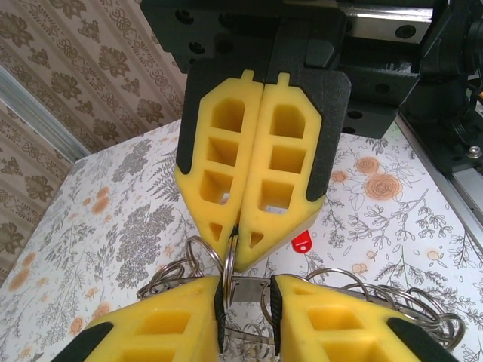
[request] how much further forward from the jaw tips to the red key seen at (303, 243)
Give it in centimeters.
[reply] Roughly 20.2 centimeters
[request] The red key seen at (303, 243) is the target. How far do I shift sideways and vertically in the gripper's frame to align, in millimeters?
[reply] Right 65 millimeters, down 138 millimeters
